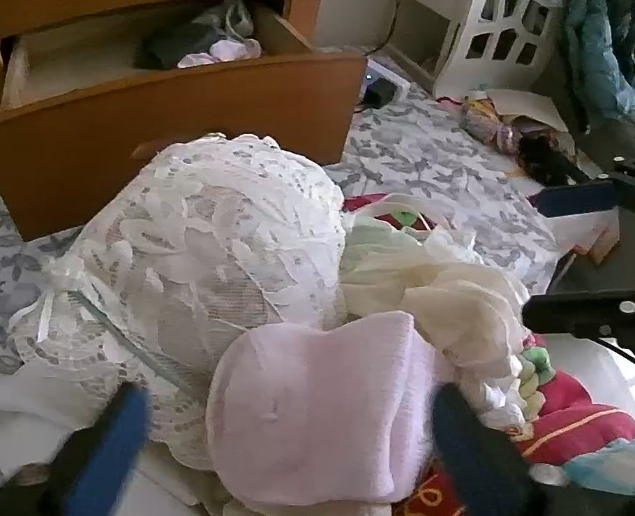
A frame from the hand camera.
[request] What's the length of the vector from the spot at pixel <368, 114> to the spot at pixel <151, 92>?
(A) 117cm (B) 242cm (C) 56cm (D) 27cm
[reply] C
[request] Which of the spot at pixel <248, 419> and the spot at pixel <616, 278> is at the front, depth-wise?
(A) the spot at pixel <616, 278> (B) the spot at pixel <248, 419>
[reply] B
[request] Could you tell me how far apart the spot at pixel <616, 278> and the spot at pixel <29, 128> really are?
(A) 128cm (B) 1000cm (C) 255cm (D) 505cm
[reply] A
[request] What distance is the spot at pixel <130, 198> from the camera at?
(A) 9cm (B) 26cm (C) 5cm (D) 15cm
[reply] D
[request] Distance between the spot at pixel <336, 357> and the spot at pixel <130, 198> please
(A) 20cm (B) 38cm (C) 10cm
[reply] C
[request] Estimate the camera's range to the spot at pixel <29, 128>.
(A) 50cm (B) 86cm (C) 29cm
[reply] C
